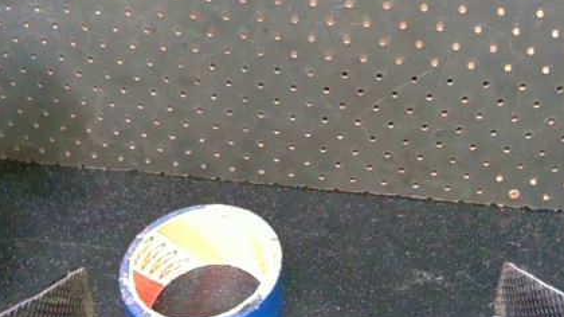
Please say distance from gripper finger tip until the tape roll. about 21.2 centimeters
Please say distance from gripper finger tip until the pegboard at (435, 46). about 25.5 centimeters
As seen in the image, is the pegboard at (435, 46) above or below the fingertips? above
